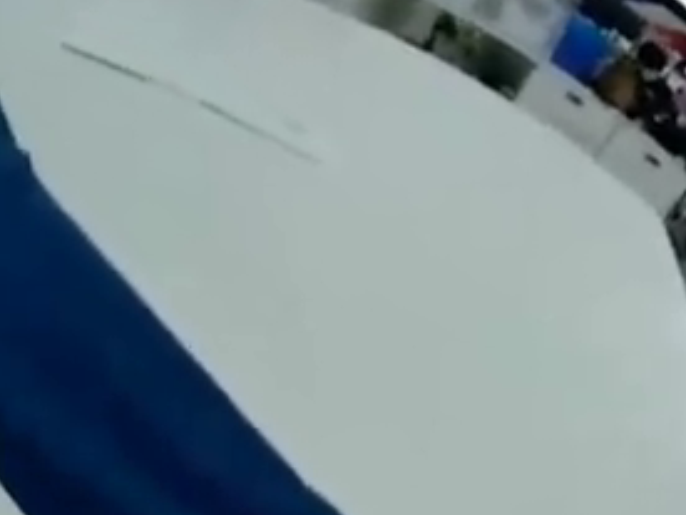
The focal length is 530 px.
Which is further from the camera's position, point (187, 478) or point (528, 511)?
point (528, 511)

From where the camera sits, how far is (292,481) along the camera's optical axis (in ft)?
0.643

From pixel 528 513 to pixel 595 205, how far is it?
21.83 inches

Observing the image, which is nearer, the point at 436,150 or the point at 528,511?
the point at 528,511

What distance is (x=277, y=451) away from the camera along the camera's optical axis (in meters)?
0.205

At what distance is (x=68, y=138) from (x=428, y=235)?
0.876ft

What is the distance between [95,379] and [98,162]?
0.574 feet

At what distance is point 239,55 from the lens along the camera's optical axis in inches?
21.74

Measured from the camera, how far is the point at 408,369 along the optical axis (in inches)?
10.90

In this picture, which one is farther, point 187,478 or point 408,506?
point 408,506

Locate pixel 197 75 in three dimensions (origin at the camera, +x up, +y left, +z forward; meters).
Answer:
(0.179, 0.129, 0.471)

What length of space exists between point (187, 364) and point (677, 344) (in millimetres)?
512

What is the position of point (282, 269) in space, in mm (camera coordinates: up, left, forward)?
(-7, 34, 296)

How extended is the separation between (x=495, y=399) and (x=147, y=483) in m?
0.201

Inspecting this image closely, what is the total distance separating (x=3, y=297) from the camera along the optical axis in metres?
0.201

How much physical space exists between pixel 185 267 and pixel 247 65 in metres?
0.339

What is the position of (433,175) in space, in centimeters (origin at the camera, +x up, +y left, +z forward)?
(7.9, -8.5, 48.9)

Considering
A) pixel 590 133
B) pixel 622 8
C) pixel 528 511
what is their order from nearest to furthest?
pixel 528 511, pixel 590 133, pixel 622 8

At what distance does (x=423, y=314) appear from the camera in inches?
12.56

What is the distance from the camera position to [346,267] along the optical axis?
0.323 metres

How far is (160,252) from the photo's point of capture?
27.0 centimetres

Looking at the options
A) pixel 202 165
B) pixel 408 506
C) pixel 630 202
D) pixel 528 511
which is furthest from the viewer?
pixel 630 202

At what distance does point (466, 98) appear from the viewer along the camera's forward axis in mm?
778
